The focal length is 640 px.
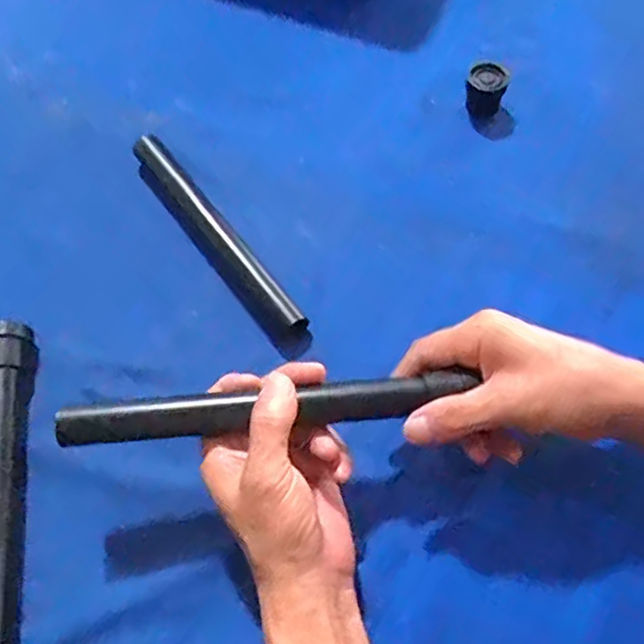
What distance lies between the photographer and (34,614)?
1.291ft

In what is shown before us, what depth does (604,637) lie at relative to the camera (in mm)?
383

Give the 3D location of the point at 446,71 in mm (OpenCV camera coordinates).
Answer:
(102, -207, 529)

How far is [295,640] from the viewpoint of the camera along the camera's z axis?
0.335 metres

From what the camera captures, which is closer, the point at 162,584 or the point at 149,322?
the point at 162,584

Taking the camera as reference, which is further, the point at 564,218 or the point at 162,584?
the point at 564,218

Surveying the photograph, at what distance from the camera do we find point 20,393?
45.1 centimetres

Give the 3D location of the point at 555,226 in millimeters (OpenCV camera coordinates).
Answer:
(257, -106, 708)

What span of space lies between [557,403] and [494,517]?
101 millimetres

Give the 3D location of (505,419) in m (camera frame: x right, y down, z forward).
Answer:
(0.102, 0.054, 0.357)

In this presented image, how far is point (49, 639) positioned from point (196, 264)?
0.272m

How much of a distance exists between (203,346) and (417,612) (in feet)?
0.776

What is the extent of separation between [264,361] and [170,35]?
33.6cm

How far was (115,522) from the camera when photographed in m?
0.426

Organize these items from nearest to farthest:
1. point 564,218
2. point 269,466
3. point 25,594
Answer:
1. point 269,466
2. point 25,594
3. point 564,218

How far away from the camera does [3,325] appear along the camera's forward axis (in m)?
0.449

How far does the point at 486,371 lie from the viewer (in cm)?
37.3

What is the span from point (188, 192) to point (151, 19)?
22.3 cm

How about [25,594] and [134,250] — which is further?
[134,250]

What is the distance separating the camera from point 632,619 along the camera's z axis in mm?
382

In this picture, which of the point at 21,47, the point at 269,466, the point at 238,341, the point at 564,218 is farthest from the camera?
the point at 564,218

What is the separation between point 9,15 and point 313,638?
2.089 ft

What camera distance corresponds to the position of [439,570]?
399 millimetres
